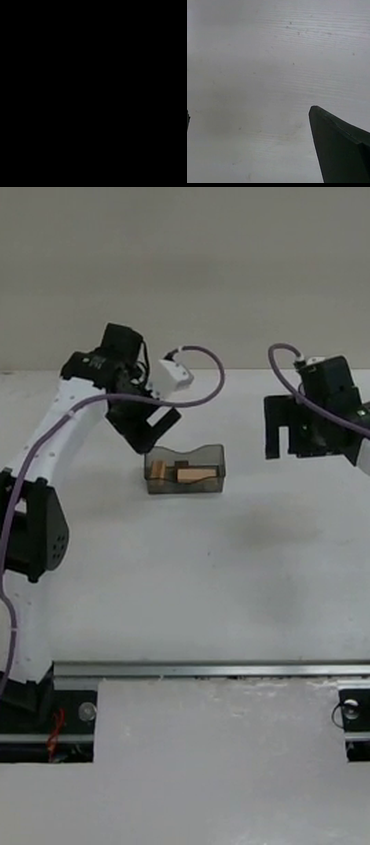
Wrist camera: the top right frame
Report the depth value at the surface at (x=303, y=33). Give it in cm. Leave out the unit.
30.6

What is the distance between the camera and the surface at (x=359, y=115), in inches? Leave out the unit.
13.1

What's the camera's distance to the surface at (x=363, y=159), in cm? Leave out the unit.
7.9

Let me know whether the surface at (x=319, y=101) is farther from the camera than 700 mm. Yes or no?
no

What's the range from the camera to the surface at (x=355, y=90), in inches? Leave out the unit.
12.8

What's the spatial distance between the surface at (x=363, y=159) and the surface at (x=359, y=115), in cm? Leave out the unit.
27.1

